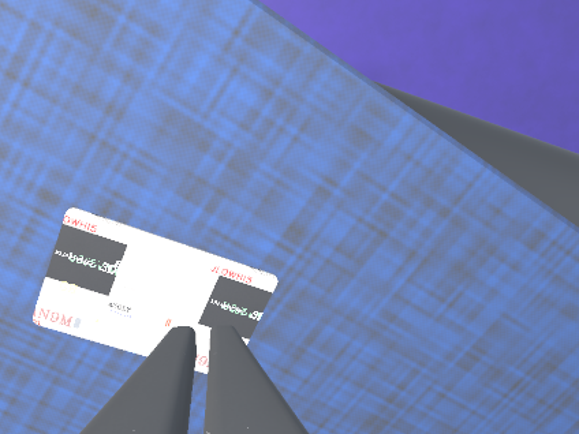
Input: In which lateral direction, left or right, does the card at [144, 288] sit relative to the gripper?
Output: left
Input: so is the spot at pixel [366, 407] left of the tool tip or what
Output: nope
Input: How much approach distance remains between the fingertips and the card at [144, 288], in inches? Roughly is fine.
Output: approx. 2 in
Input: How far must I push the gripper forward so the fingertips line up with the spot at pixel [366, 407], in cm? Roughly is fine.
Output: approx. 6 cm
